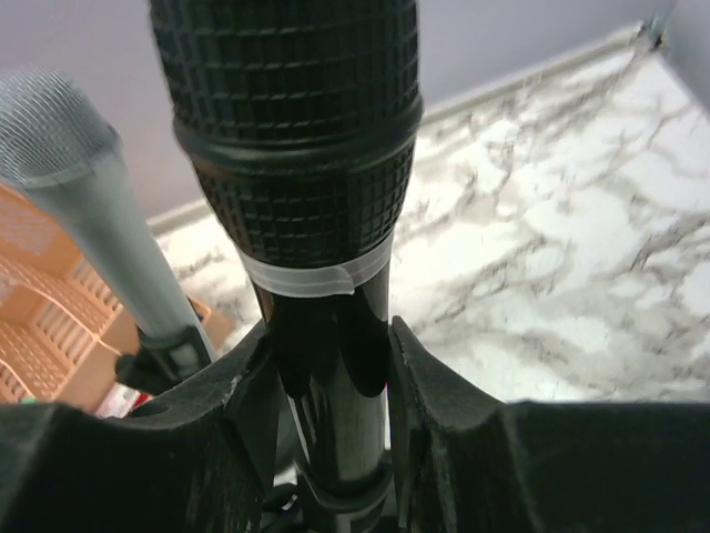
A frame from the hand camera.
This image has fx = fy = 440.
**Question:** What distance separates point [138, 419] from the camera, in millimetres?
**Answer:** 64

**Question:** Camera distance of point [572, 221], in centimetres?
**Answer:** 38.5

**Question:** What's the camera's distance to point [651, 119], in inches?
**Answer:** 15.7

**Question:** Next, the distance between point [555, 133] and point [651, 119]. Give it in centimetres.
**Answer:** 8.2

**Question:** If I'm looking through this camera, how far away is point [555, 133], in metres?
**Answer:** 0.429

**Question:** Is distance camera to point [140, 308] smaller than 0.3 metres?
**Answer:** Yes.

